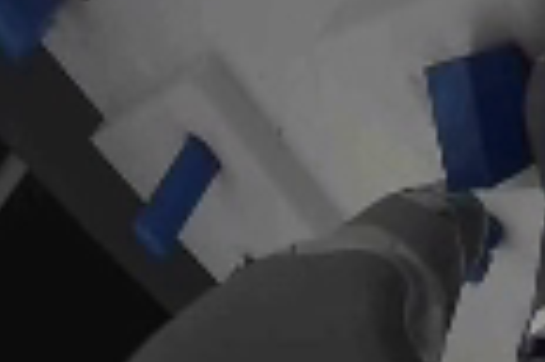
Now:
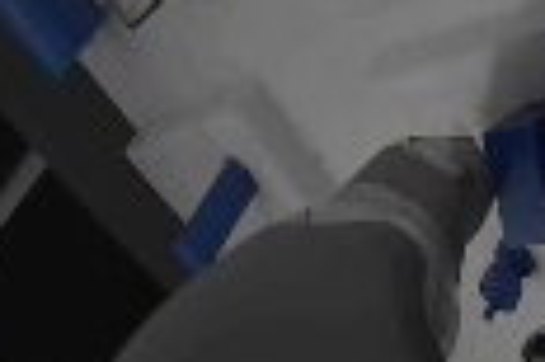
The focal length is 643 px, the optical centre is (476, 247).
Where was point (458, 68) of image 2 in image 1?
[412, 14]
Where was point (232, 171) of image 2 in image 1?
[193, 148]
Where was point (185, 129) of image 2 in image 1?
[148, 108]
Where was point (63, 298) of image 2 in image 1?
[43, 300]
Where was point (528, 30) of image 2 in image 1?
out of view
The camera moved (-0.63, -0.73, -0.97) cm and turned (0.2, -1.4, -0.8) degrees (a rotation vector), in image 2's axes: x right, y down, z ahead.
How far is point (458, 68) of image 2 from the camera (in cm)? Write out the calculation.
Match in image 1: (412, 14)
Lens distortion: too large to triangulate
Depth ≈ 14.8 cm
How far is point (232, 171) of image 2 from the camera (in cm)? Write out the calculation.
Match in image 1: (193, 148)
Lens distortion: too large to triangulate
Depth ≈ 24.1 cm
